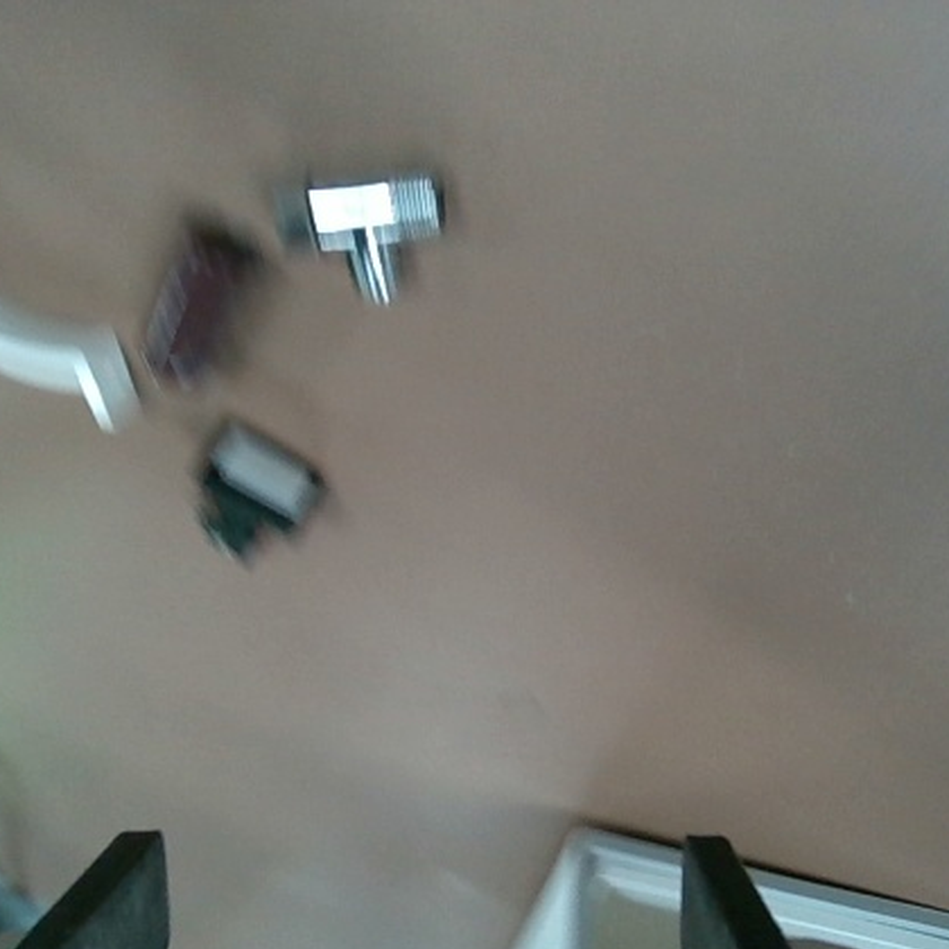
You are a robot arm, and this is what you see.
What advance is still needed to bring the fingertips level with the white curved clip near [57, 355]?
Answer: Still 0.209 m.
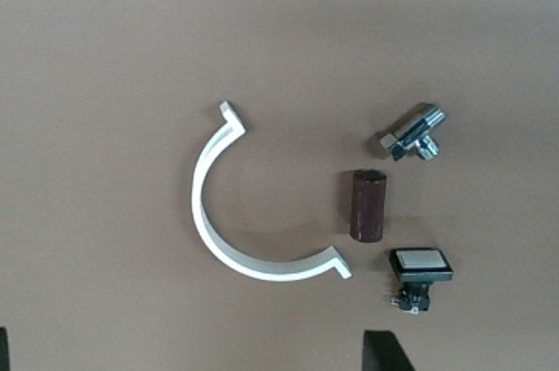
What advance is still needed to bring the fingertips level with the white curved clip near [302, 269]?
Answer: Still 0.389 m.
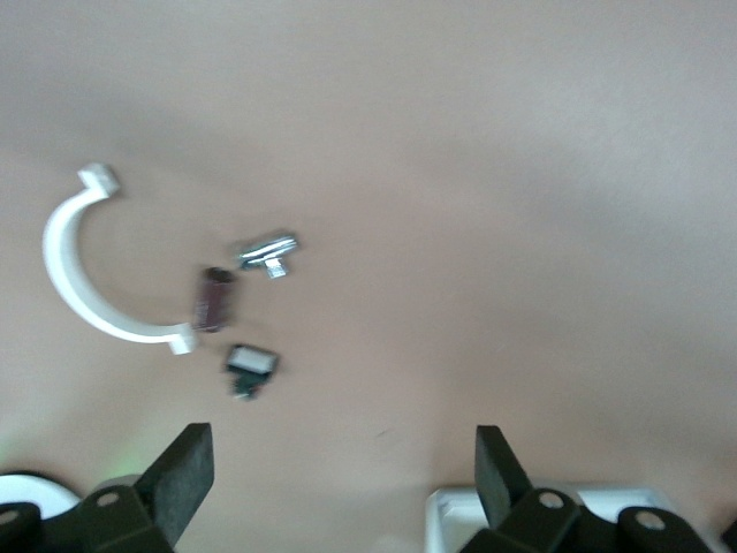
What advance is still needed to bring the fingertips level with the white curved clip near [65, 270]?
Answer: Still 0.273 m.
